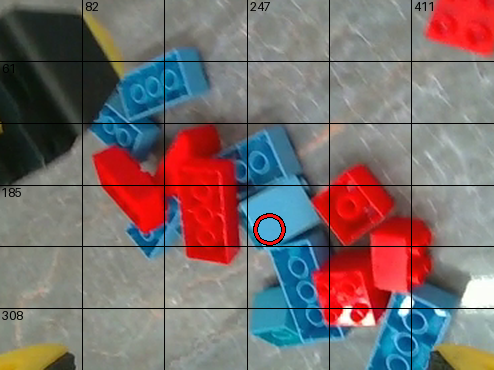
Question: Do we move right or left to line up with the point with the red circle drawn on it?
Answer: Right.

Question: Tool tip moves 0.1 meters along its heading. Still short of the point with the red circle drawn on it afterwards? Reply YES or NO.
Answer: YES.

